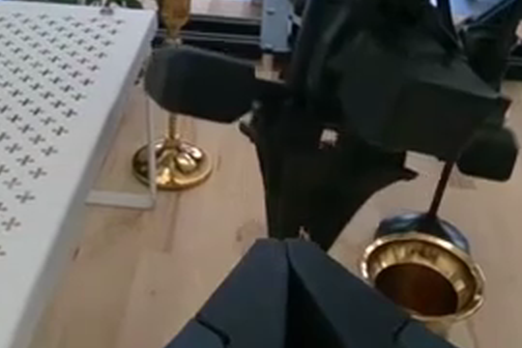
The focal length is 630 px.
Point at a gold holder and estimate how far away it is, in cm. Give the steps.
Pixel: (420, 269)
Edge pixels: (379, 238), (474, 311)
Size in the image = √((474 - 379)² + (311 - 238)²) = 120 px
Actual size ≈ 3.1 cm
Distance from the camera = focal length × actual size / size in the image = 630 × 3.1 / 120 = 16.3 cm
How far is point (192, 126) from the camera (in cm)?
59.5
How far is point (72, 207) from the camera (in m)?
0.250
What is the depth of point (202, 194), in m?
0.511
